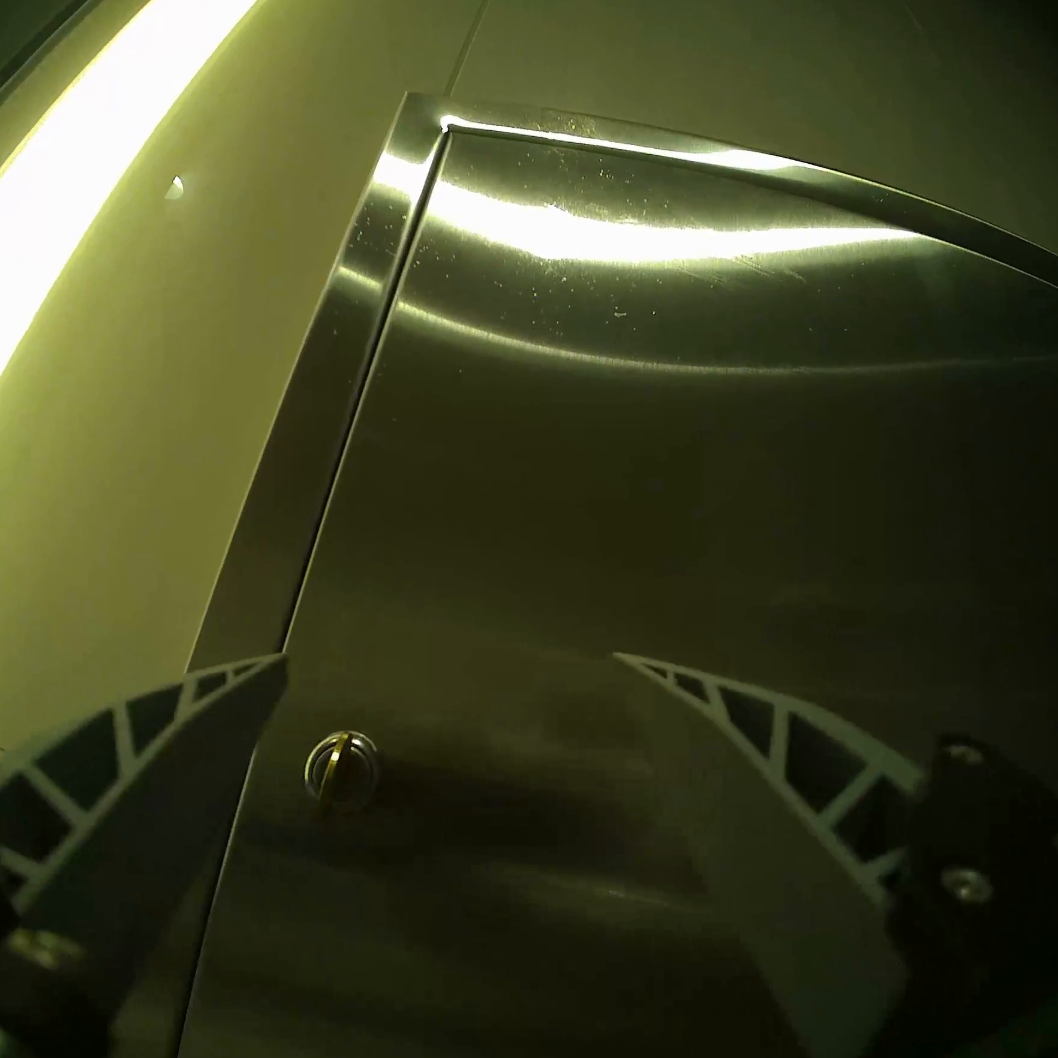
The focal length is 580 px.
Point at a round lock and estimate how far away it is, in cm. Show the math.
Location: (342, 769)
Edge pixels: (340, 731), (340, 812)
Span in the image = 812 - 731 = 81 px
Actual span ≈ 2.1 cm
Distance = focal length × actual span / span in the image = 580 × 2.1 / 81 = 15.0 cm
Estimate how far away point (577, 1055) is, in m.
0.12
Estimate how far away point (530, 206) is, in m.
0.22
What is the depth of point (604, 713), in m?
0.15
